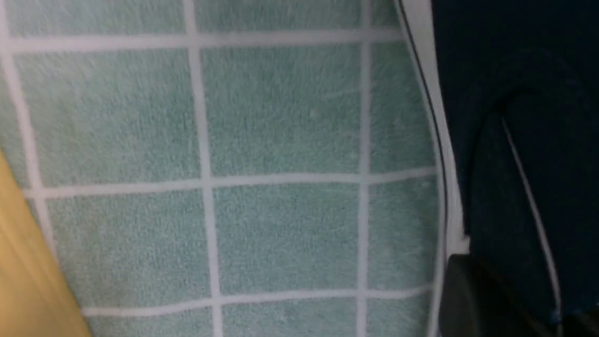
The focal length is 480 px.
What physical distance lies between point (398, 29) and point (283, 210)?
0.212 ft

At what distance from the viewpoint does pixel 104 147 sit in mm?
140

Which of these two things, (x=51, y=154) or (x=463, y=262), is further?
(x=51, y=154)

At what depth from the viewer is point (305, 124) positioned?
0.145 meters

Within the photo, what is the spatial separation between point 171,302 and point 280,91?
7.7 centimetres

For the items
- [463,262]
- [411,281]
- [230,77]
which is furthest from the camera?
[411,281]

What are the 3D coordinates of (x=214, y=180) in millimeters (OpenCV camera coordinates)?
(-26, 4, 147)

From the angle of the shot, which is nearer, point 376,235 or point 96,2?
point 96,2

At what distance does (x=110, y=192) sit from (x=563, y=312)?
0.121 metres

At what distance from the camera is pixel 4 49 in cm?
13.0

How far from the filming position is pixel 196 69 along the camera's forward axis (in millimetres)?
137

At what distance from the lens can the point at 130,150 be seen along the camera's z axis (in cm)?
14.1

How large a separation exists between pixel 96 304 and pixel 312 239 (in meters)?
0.072

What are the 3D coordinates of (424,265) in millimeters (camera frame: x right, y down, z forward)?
(42, 33, 162)

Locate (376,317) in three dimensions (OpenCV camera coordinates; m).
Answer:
(0.027, 0.052, 0.166)

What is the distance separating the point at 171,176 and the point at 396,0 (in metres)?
0.083

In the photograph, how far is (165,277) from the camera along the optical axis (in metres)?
0.154

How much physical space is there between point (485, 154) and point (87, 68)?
0.106 m

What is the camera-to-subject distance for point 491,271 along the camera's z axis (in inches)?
4.13

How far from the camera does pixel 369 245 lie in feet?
0.520

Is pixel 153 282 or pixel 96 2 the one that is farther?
pixel 153 282

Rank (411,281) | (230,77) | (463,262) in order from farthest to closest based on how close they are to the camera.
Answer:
(411,281), (230,77), (463,262)

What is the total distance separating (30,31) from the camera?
12.9 centimetres
